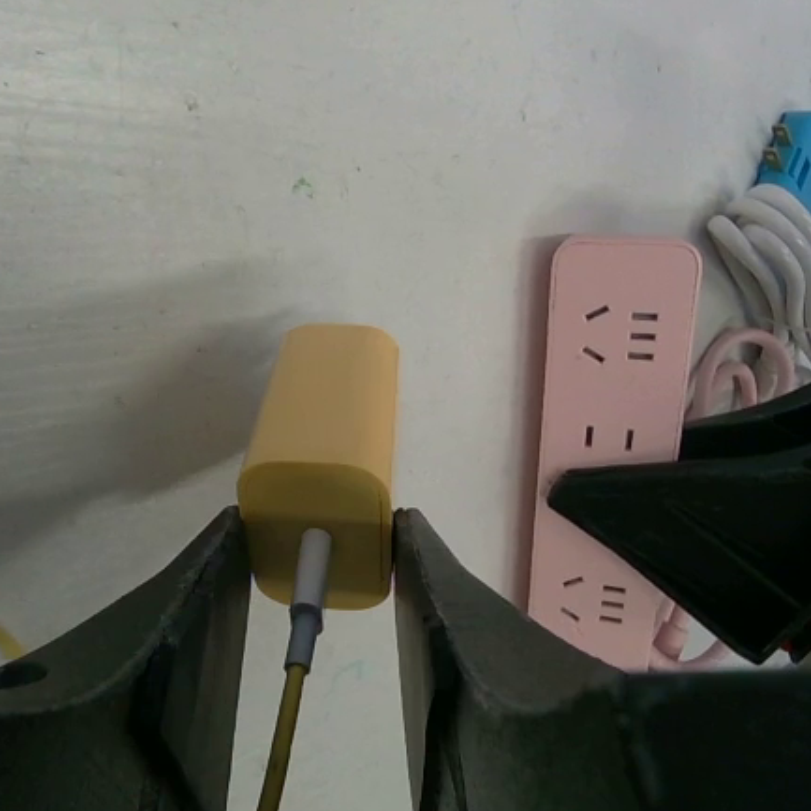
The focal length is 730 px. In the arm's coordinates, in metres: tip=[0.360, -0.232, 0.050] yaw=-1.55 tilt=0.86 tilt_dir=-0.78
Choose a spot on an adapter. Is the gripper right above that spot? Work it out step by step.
Adapter: pixel (323, 446)
Spot straight below the gripper: (325, 516)
Error right in the picture ≈ -0.011 m
Error up in the picture ≈ 0.020 m
Picture right, in the arm's axes = (cos(yaw), sin(yaw)) = (cos(-1.55), sin(-1.55)) = (0.021, -1.000)
Picture up, in the arm's axes = (-sin(yaw), cos(yaw)) = (1.000, 0.021)
Move = error right · picture right + error up · picture up = -0.011 · (0.021, -1.000) + 0.020 · (1.000, 0.021) = (0.020, 0.011) m
Target = tip + move = (0.360, -0.232) + (0.020, 0.011) = (0.380, -0.221) m
Length of the move = √(0.020² + 0.011²) = 0.023 m
Lined up (within 0.02 m)? 0.023 ≥ 0.02, so no
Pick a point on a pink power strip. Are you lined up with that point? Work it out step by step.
Pink power strip: pixel (622, 291)
Spot straight below the gripper: (325, 516)
Error right in the picture ≈ 0.131 m
Error up in the picture ≈ 0.032 m
Picture right, in the arm's axes = (cos(yaw), sin(yaw)) = (cos(-1.55), sin(-1.55)) = (0.021, -1.000)
Picture up, in the arm's axes = (-sin(yaw), cos(yaw)) = (1.000, 0.021)
Move = error right · picture right + error up · picture up = 0.131 · (0.021, -1.000) + 0.032 · (1.000, 0.021) = (0.035, -0.130) m
Target = tip + move = (0.360, -0.232) + (0.035, -0.130) = (0.395, -0.362) m
Length of the move = √(0.035² + (-0.130)²) = 0.135 m
Lined up (within 0.02 m)? 0.135 ≥ 0.02, so no
